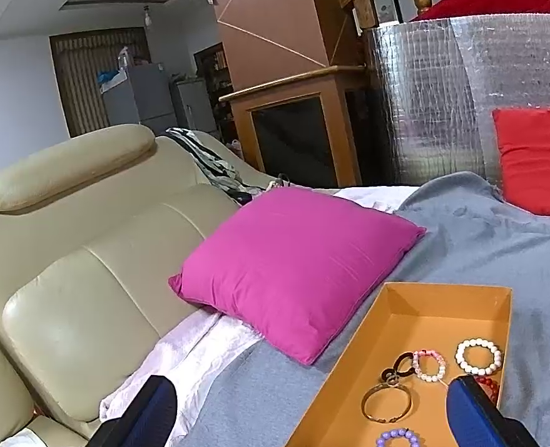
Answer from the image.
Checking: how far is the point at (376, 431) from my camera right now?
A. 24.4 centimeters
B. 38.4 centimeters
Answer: B
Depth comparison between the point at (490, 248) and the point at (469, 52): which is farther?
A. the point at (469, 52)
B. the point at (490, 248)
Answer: A
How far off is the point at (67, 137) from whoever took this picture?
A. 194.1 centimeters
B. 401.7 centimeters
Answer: B
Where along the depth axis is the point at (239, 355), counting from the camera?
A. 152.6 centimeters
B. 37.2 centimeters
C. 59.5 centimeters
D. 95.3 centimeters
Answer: C
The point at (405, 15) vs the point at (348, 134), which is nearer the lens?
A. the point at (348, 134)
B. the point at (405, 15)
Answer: A
